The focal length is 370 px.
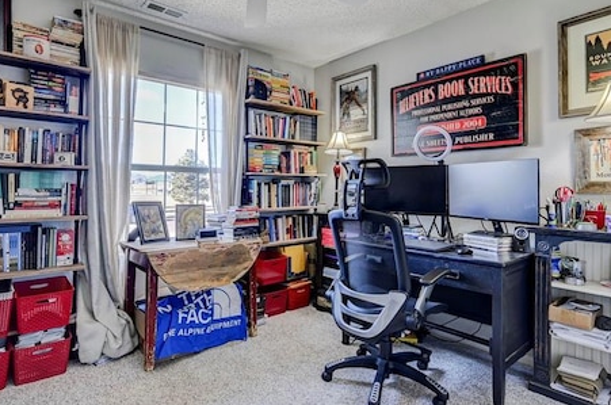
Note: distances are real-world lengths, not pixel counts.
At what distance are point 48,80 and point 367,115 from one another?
2.58 metres

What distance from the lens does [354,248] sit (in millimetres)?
2054

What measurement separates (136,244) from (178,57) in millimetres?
1612

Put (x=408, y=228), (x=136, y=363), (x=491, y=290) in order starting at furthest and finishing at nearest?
1. (x=408, y=228)
2. (x=136, y=363)
3. (x=491, y=290)

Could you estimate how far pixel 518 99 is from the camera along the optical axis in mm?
2585

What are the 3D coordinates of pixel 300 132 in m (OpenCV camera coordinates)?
(-0.07, -0.73, 3.89)

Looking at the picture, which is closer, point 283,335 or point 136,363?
point 136,363

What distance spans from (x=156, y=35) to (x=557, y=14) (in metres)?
2.84

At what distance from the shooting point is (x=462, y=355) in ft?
8.65

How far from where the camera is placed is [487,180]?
2.47 m

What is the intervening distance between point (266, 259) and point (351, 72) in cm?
200

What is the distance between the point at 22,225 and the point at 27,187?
0.26 m

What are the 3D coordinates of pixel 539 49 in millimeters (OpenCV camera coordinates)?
(1509, -990, 2511)

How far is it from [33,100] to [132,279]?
1371 millimetres

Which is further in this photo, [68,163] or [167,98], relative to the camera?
[167,98]

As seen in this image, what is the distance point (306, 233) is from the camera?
3.79 m

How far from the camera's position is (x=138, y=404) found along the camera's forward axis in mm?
1947

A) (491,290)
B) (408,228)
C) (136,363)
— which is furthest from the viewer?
(408,228)

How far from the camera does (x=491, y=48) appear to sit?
8.98 ft

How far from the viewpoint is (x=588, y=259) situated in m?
2.24

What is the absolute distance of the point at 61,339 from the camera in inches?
88.6

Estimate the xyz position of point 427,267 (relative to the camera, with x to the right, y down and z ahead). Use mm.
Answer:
(732, 396, 2300)

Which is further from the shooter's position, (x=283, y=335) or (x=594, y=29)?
(x=283, y=335)
